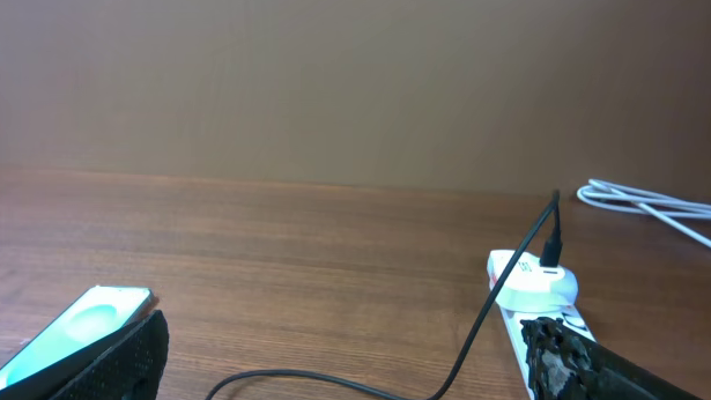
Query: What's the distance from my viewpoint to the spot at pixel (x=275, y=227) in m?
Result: 0.515 meters or so.
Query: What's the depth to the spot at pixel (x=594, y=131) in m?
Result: 0.583 meters from the camera.
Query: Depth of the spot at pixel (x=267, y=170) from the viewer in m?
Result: 0.650 meters or so.
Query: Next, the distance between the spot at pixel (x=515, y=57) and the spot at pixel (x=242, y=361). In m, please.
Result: It comes to 0.527 meters.
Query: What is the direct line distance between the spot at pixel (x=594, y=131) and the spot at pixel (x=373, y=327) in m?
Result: 0.480 meters or so.
